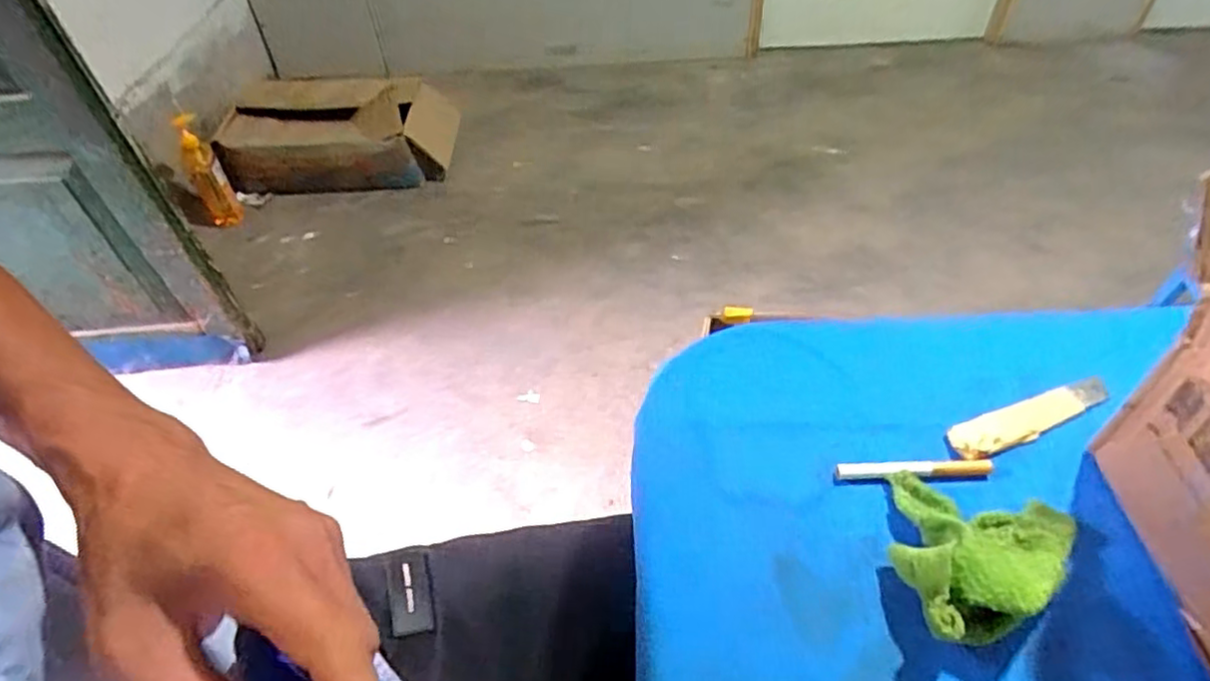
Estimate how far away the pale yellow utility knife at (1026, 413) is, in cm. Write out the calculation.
Edges: (951, 448), (1106, 389)
Actual size across the line of sight ~ 9.8 cm
Size in pixels = sqrt((1106 - 951)**2 + (448 - 389)**2) = 166 px
Focal length ~ 650 px
Distance = focal length * actual size / size in pixels = 650 * 9.8 / 166 = 38.4 cm
